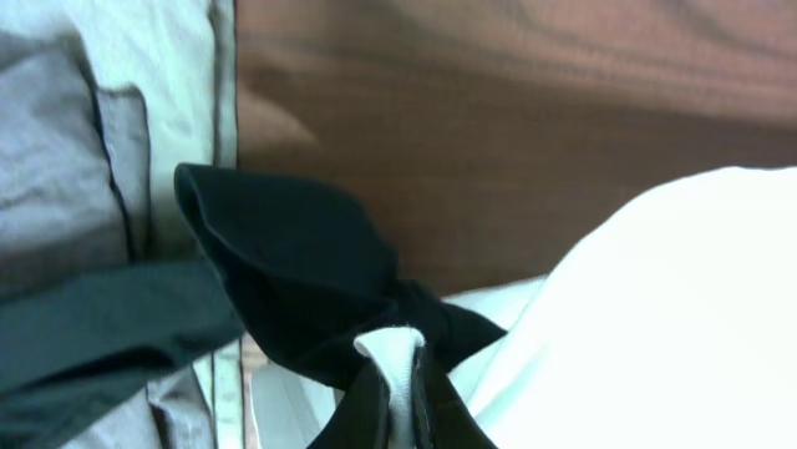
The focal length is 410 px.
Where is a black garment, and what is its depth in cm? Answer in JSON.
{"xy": [103, 332], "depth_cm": 19.6}
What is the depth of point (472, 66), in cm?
24.1
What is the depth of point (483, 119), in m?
0.246
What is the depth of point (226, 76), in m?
0.226
